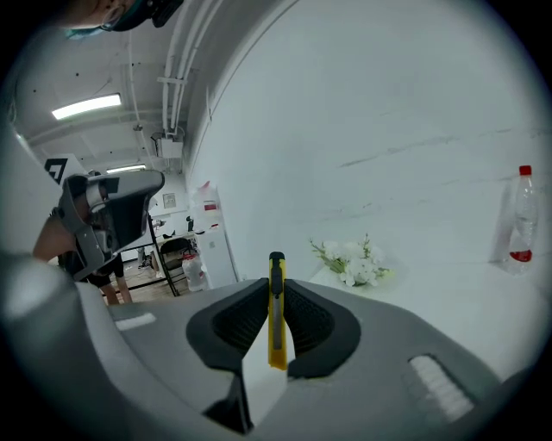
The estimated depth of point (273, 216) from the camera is 25.8 in.
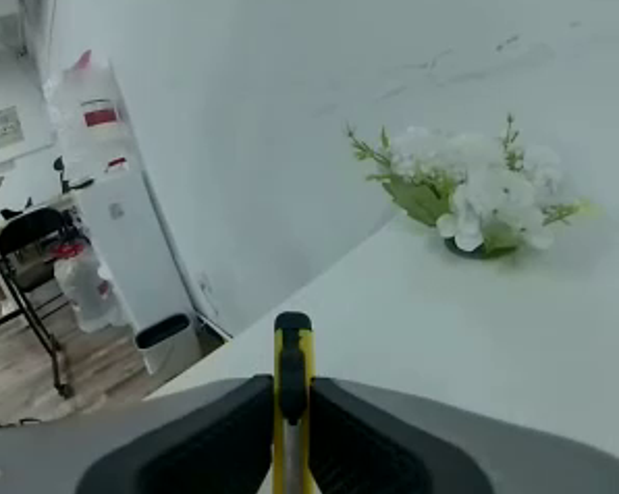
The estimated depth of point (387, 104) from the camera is 14.9 in.
